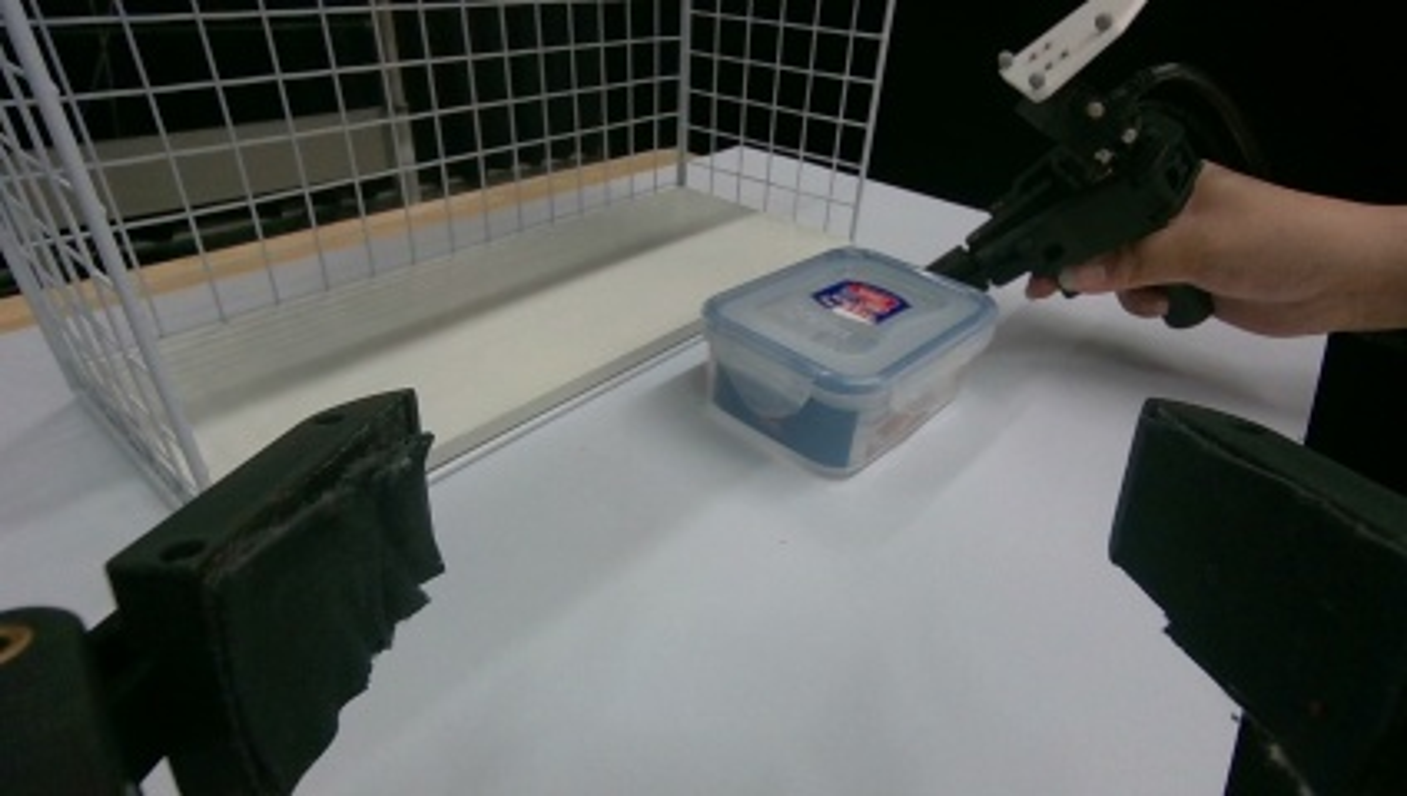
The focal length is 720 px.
Q: Hey, how wide's the box, in mm?
A: 121 mm wide.
Q: Tell me how far into the scene the box sits, measured from the camera. Give it in mm.
A: Close to 295 mm.
